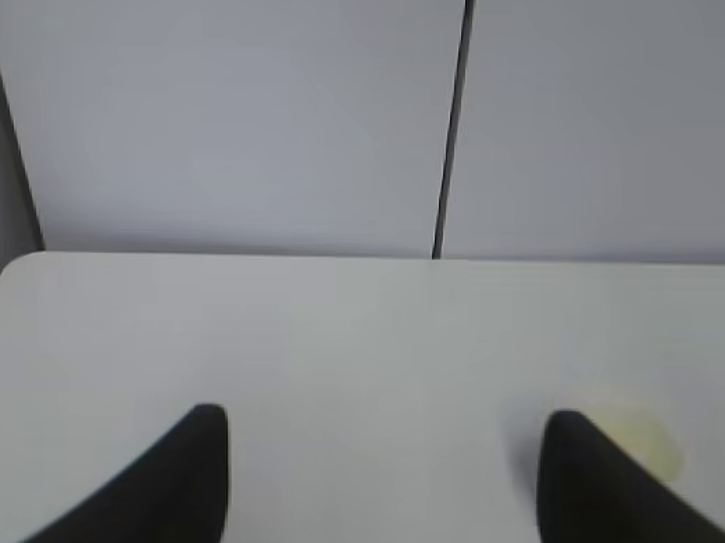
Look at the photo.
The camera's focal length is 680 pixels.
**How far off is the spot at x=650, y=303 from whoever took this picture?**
Around 63.5 centimetres.

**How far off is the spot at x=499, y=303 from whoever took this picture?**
Around 62.8 centimetres.

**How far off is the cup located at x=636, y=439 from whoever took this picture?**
Around 42.4 centimetres.

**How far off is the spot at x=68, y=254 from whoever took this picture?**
Around 66.5 centimetres.

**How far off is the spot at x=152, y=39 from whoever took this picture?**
Around 55.8 centimetres.

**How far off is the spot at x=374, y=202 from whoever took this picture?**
Around 65.2 centimetres.

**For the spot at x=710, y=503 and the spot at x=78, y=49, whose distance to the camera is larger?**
That would be the spot at x=78, y=49.

